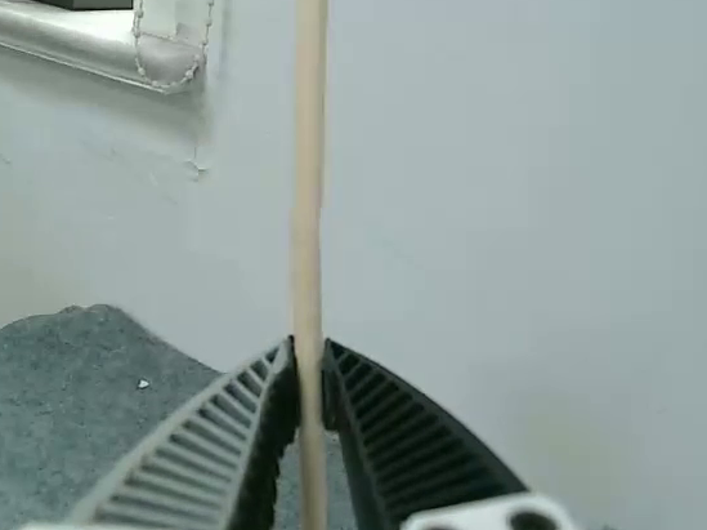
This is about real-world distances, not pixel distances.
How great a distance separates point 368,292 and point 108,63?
0.264 m

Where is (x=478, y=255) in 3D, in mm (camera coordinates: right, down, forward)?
(87, -6, 405)

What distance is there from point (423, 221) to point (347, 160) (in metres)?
0.069

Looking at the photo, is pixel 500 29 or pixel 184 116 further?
pixel 184 116

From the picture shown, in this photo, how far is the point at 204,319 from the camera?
53.3 centimetres

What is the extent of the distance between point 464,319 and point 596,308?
0.301ft

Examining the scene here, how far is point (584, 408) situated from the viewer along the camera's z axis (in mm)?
426

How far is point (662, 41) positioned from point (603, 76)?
3.3 cm

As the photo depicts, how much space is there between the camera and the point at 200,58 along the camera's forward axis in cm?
41.9

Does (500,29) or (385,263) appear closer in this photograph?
(500,29)

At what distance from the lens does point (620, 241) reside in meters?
0.365

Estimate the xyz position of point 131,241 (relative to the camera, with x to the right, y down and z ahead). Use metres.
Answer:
(-0.199, -0.021, 0.527)

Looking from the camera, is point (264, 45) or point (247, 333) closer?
point (264, 45)

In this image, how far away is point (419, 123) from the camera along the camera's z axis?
0.381 meters

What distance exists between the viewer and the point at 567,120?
0.347m

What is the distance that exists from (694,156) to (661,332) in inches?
4.60

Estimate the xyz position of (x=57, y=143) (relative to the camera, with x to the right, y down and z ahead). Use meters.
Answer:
(-0.257, -0.105, 0.509)

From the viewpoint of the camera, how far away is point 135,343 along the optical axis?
51.6 centimetres

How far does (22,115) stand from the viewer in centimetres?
51.0

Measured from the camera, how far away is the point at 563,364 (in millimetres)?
417

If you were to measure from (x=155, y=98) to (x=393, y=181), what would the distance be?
0.199 m
